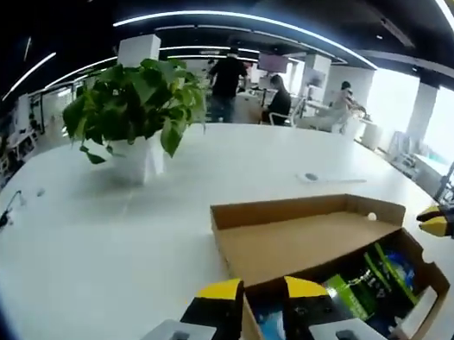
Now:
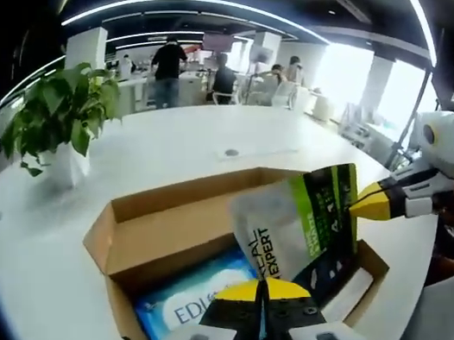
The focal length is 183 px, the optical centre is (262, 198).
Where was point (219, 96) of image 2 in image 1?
[275, 116]
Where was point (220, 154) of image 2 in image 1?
[301, 176]
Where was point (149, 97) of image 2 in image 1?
[208, 110]
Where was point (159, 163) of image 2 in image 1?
[243, 177]
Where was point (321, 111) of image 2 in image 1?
[369, 139]
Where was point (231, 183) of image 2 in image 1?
[324, 206]
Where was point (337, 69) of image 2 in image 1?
[386, 96]
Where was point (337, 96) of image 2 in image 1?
[386, 124]
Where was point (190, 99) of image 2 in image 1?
[246, 116]
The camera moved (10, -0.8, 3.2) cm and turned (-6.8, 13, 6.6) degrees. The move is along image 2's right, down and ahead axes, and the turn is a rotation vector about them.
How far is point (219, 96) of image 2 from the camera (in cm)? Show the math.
Match in image 1: (275, 116)
Lens distortion: too large to triangulate
Estimated depth ≈ 219.6 cm
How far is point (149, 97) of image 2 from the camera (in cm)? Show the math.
Match in image 1: (208, 110)
Lens distortion: too large to triangulate
Estimated depth ≈ 206.6 cm
